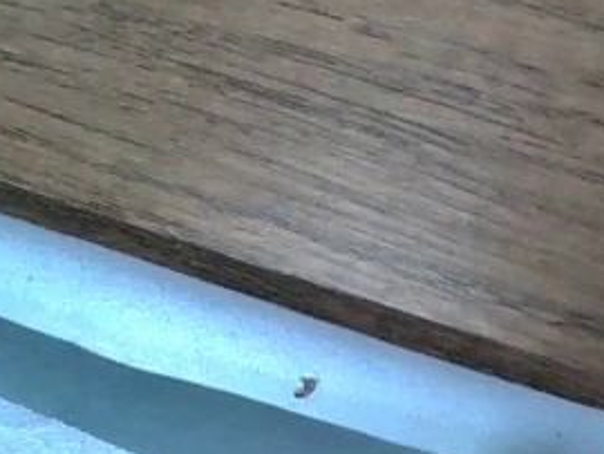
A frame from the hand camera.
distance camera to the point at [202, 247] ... 116 millimeters
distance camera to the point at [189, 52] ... 111 millimeters
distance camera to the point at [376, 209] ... 106 millimeters
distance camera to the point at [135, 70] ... 114 millimeters
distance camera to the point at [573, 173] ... 97 millimeters
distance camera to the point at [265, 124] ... 109 millimeters
